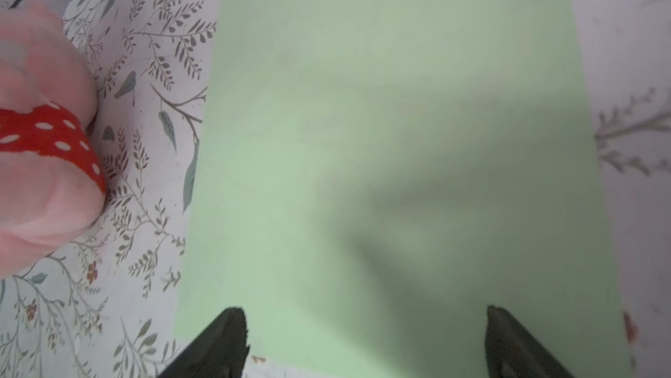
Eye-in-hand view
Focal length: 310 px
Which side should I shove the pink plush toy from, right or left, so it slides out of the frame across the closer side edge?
right
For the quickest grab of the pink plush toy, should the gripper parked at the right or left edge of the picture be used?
left
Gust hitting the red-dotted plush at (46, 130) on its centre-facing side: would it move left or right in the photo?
left
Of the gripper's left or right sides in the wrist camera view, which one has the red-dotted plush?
left
